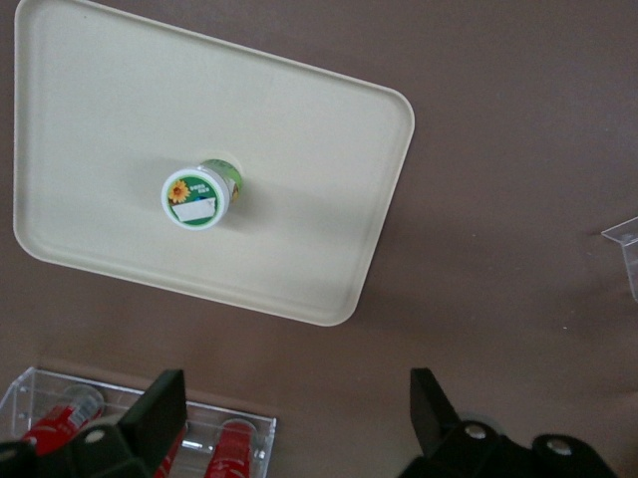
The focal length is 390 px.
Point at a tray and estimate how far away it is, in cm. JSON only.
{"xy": [130, 99], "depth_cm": 37.8}
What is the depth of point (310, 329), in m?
0.46
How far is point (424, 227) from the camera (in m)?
0.42
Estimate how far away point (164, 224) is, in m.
0.42
